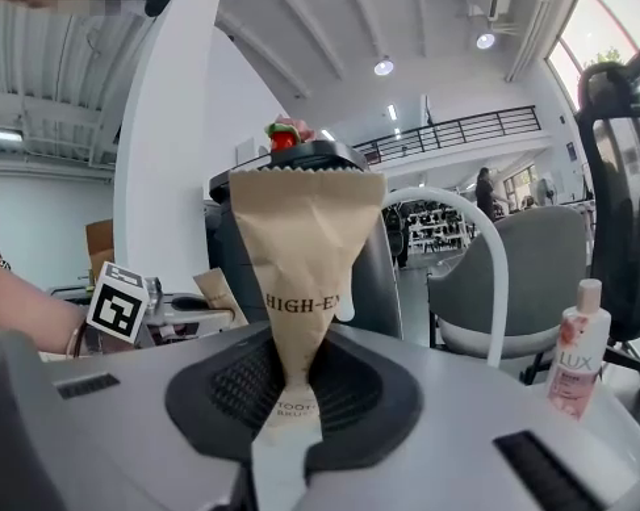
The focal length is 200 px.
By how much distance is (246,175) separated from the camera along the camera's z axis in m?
0.06

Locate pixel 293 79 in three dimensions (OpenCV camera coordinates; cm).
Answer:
(-67.5, -505.9, 434.4)

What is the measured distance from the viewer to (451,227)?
192.93 inches

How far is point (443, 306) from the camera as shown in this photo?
1.696 feet

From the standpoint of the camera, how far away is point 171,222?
46.0cm

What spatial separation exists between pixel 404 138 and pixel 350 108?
6.225 ft

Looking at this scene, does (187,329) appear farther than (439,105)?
No

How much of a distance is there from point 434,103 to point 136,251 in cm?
668.2

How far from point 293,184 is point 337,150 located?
45.1 cm

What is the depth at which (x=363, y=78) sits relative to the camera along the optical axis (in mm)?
4255

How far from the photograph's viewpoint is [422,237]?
18.097ft

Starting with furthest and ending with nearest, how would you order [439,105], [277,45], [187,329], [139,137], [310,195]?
[439,105], [277,45], [139,137], [187,329], [310,195]

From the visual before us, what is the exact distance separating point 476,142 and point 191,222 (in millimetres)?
6184

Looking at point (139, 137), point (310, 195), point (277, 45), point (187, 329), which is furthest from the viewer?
point (277, 45)

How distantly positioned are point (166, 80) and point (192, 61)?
0.615 feet

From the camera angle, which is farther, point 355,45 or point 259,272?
point 355,45

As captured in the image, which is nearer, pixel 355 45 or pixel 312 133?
pixel 312 133

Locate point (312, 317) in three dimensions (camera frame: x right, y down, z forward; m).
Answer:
(-0.003, 0.022, 0.072)

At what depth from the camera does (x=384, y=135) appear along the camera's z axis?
5387mm

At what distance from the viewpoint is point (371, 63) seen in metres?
3.89

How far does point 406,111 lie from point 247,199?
6.64 meters

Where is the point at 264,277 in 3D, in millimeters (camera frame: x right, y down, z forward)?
(-19, 8, 68)

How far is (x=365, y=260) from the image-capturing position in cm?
49.5
